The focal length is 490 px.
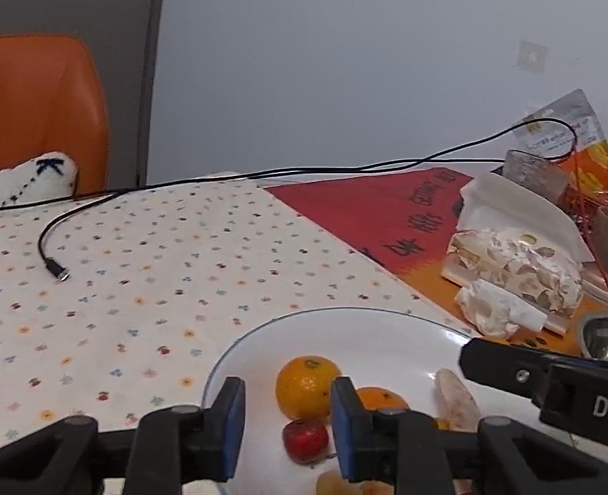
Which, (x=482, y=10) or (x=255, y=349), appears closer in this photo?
(x=255, y=349)

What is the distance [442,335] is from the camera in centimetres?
31.8

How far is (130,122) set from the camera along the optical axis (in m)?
1.756

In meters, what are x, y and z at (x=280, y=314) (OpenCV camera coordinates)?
(-0.018, 0.051, 0.375)

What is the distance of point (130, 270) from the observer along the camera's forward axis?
0.389 m

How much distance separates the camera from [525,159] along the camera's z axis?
1.664ft

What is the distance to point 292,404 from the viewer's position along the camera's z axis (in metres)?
0.255

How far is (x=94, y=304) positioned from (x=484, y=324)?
31.6 centimetres

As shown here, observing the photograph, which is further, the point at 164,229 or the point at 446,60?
the point at 446,60

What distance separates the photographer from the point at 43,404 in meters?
0.244

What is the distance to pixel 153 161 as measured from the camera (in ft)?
5.992

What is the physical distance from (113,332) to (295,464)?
15.7 centimetres

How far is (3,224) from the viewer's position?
422mm

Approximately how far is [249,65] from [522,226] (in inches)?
42.35

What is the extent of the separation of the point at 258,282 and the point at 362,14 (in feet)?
2.742

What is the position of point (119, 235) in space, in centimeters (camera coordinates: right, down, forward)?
(-17.5, -1.3, 44.2)

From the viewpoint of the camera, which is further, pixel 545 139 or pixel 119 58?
pixel 119 58

